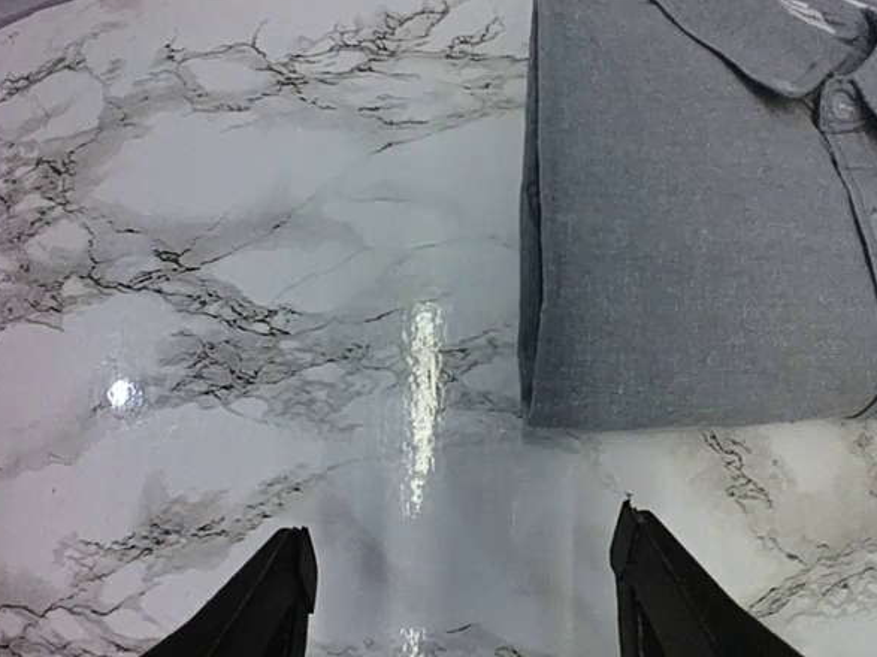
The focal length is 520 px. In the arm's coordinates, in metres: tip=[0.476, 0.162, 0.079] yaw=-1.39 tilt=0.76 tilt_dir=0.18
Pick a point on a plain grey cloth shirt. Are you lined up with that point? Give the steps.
Plain grey cloth shirt: at (696, 211)
Going straight down, the gripper lands at: (450, 514)
Error right in the picture ≈ 0.083 m
Error up in the picture ≈ 0.094 m
Picture right, in the arm's axes = (cos(yaw), sin(yaw)) = (cos(-1.39), sin(-1.39)) = (0.180, -0.984)
Picture up, in the arm's axes = (-sin(yaw), cos(yaw)) = (0.984, 0.180)
Move = error right × picture right + error up × picture up = 0.083 × (0.180, -0.984) + 0.094 × (0.984, 0.180) = (0.107, -0.065) m
Goal = tip + move = (0.476, 0.162) + (0.107, -0.065) = (0.583, 0.097) m
Length of the move = √(0.107² + (-0.065)²) = 0.125 m
Lined up (within 0.02 m)? 0.125 ≥ 0.02, so no
